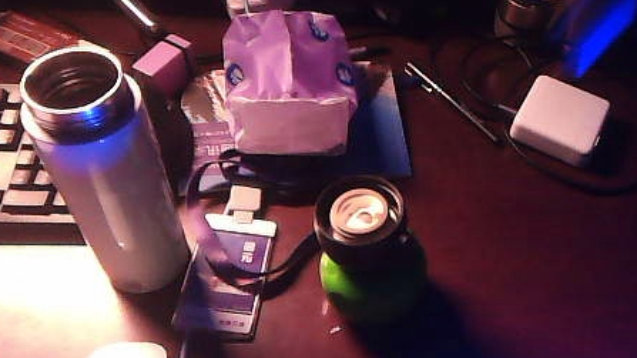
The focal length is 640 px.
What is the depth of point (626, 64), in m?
0.73
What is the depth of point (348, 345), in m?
0.50
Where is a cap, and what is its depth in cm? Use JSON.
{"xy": [358, 220], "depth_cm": 43.5}
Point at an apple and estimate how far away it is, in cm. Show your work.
Pixel: (374, 287)
Edges: (327, 293), (425, 276)
Size in pixels = sqrt((425 - 327)^2 + (293 - 276)^2) = 99 px
Actual size ≈ 7.3 cm
Distance = focal length * actual size / size in pixels = 640 * 7.3 / 99 = 47.2 cm
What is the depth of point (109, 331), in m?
0.49
